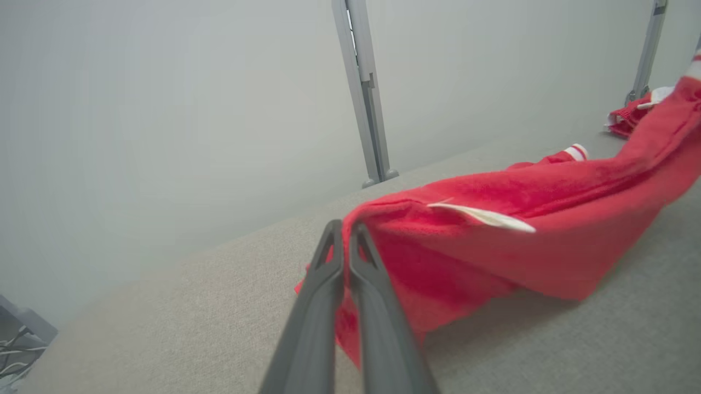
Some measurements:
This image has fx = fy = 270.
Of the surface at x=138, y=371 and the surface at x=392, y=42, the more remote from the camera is the surface at x=392, y=42.
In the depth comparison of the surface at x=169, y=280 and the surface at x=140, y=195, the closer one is the surface at x=169, y=280.
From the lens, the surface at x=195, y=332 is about 26 cm away.
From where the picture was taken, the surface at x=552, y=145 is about 41 cm away.
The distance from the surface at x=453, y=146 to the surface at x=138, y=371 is 80 cm.
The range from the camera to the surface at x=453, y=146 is 79 cm.
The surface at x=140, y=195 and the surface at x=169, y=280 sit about 33 cm from each other.
